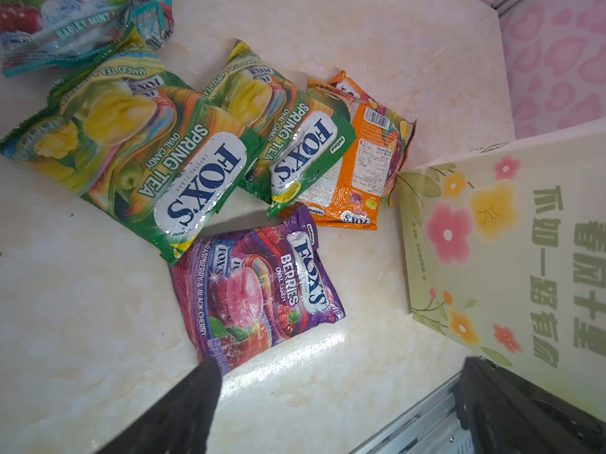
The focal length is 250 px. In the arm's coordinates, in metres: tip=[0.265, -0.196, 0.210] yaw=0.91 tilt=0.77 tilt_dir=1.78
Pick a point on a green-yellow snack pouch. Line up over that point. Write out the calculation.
Green-yellow snack pouch: at (135, 142)
Going straight down, the gripper lands at: (238, 301)
Gap right in the picture ≈ -0.082 m
Gap up in the picture ≈ 0.125 m
Picture right, in the arm's axes = (cos(yaw), sin(yaw)) = (cos(0.91), sin(0.91)) = (0.614, 0.790)
Picture up, in the arm's axes = (-sin(yaw), cos(yaw)) = (-0.790, 0.614)
Move = gap right × picture right + gap up × picture up = -0.082 × (0.614, 0.790) + 0.125 × (-0.790, 0.614) = (-0.149, 0.012) m
Goal = tip + move = (0.265, -0.196) + (-0.149, 0.012) = (0.116, -0.184) m
Length of the move = √((-0.149)² + 0.012²) = 0.149 m
Lined up already (within 0.02 m)? 0.149 ≥ 0.02, so no
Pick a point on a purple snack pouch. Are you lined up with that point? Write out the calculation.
Purple snack pouch: at (254, 289)
Going straight down, the gripper lands at: (238, 301)
Gap right in the picture ≈ 0.015 m
Gap up in the picture ≈ 0.010 m
Picture right, in the arm's axes = (cos(yaw), sin(yaw)) = (cos(0.91), sin(0.91)) = (0.614, 0.790)
Picture up, in the arm's axes = (-sin(yaw), cos(yaw)) = (-0.790, 0.614)
Move = gap right × picture right + gap up × picture up = 0.015 × (0.614, 0.790) + 0.010 × (-0.790, 0.614) = (0.001, 0.018) m
Goal = tip + move = (0.265, -0.196) + (0.001, 0.018) = (0.266, -0.178) m
Length of the move = √(0.001² + 0.018²) = 0.018 m
Lined up (within 0.02 m)? 0.018 < 0.02, so yes
